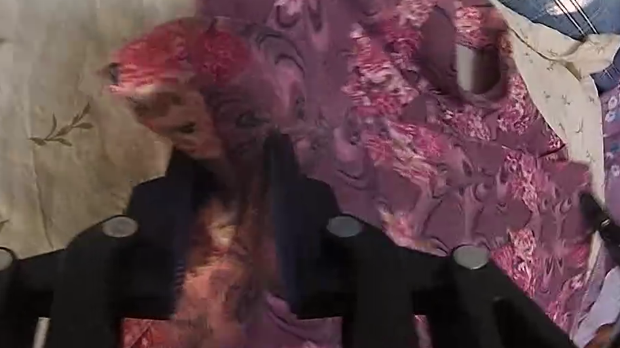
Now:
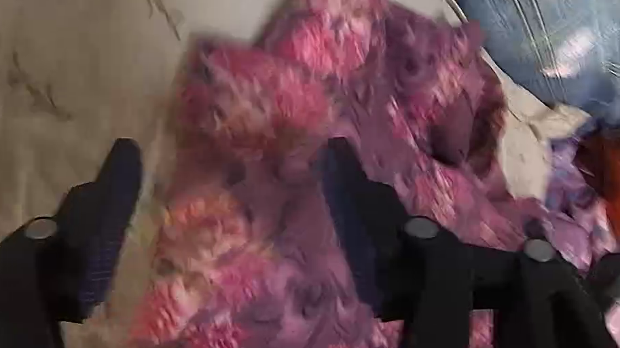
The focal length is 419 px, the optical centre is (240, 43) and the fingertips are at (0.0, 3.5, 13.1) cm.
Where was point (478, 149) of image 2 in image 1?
[495, 83]
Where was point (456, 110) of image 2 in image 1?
[434, 27]
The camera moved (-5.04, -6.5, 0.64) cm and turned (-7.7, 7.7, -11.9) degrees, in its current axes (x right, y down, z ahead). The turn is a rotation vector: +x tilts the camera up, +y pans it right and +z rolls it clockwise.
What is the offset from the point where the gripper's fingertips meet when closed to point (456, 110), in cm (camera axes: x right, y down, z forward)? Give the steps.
Match in image 1: (434, 27)
Lens distortion: noticeable, but triangulation still works here
Corrected for the turn = (434, 27) rotated by (7.7, -7.7, 11.9) degrees = (376, 6)
Disparity in y = 6 − 110 = -104 px
Pixels from centre = 6 − 43 = -37 px
Depth = (focal length × move down − pixels from centre × move ahead) ÷ disparity = (419 × (-6.5) − (-37) × 0.64) ÷ (-104) = (-2723.5 − (-23.68)) ÷ (-104) = -2699.82 ÷ (-104) = 26.0 cm
Right of the camera ≈ 15.0 cm
Down from the camera ≈ 4.6 cm
Offset = (right, down, depth) − fingertips = (15.0, 4.6, 26.0) − (0.0, 3.5, 13.1) = (15.0, 1.1, 12.9) cm
Between the fingers? no
